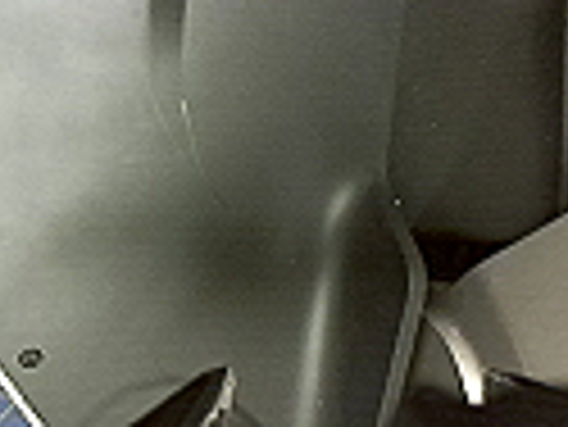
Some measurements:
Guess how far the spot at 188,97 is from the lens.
200 millimeters
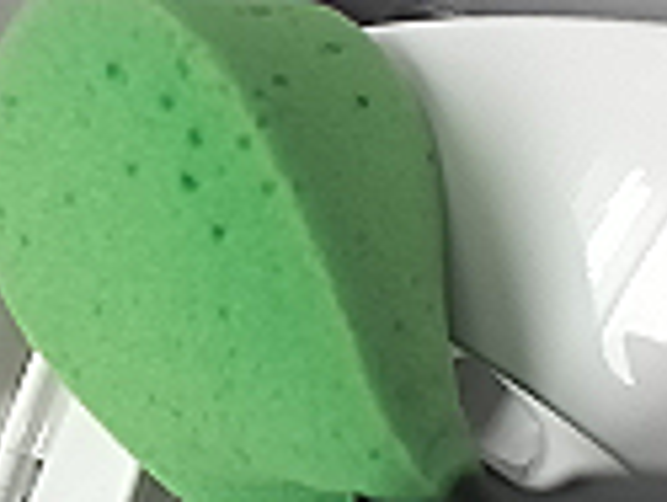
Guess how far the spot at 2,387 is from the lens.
245 millimeters
